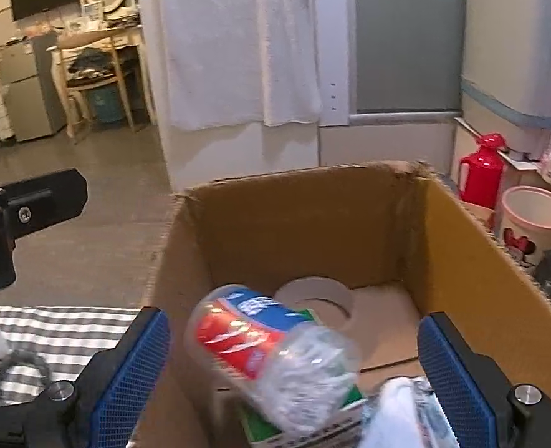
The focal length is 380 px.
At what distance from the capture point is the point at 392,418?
226 millimetres

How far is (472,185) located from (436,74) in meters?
0.542

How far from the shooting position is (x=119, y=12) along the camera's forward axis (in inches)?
93.77

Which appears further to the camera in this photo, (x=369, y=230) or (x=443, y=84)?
(x=443, y=84)

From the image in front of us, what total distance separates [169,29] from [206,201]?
42.64 inches

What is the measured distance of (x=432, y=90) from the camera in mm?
1397

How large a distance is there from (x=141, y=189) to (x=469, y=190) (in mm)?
1372

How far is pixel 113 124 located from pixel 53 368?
2.744 m

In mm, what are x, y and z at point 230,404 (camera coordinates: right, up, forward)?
(-40, -154, 304)

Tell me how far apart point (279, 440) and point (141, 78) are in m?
2.622

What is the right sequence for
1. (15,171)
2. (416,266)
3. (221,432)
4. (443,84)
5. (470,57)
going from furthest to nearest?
(15,171)
(443,84)
(470,57)
(416,266)
(221,432)

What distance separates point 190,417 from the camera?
23.4 cm

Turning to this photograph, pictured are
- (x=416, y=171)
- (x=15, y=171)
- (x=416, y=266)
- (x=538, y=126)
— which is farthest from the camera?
(x=15, y=171)

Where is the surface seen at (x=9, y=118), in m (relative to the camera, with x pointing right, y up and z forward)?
(-2.199, 0.838, 2.531)

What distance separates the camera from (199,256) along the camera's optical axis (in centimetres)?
34.7

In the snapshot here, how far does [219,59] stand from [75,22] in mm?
1912

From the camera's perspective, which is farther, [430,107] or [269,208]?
[430,107]

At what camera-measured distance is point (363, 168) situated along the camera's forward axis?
32.9 cm

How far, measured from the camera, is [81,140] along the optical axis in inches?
96.84

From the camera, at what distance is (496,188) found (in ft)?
3.492

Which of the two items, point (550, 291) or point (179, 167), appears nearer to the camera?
point (550, 291)

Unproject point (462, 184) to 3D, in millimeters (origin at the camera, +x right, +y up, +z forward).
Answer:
(600, 124, 1131)

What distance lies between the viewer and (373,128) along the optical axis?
1.480 metres
